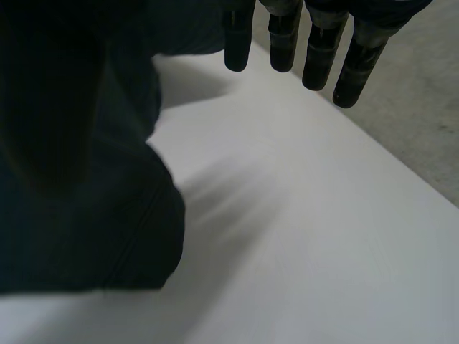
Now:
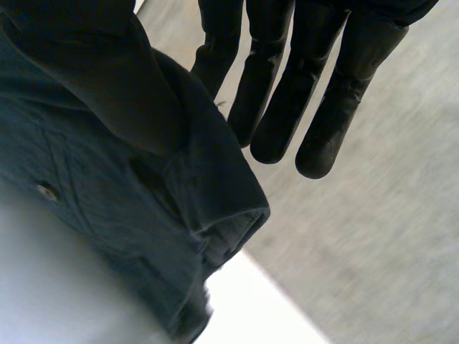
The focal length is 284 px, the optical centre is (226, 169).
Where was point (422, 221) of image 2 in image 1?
out of view
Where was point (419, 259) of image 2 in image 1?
out of view
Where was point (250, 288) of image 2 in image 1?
[339, 128]
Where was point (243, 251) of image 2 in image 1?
[325, 99]
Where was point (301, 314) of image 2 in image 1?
[394, 156]
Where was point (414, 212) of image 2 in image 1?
out of view
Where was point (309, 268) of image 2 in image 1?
[406, 105]
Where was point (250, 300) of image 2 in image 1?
[341, 137]
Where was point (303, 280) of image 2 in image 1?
[398, 120]
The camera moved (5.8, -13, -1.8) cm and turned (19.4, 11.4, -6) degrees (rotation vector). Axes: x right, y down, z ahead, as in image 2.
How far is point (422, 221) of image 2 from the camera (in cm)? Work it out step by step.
In image 1: out of view, so can't triangulate
Depth by eye ~ 60.0 cm
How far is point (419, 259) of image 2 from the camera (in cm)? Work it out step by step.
In image 1: out of view, so can't triangulate
Depth by eye ~ 60.3 cm
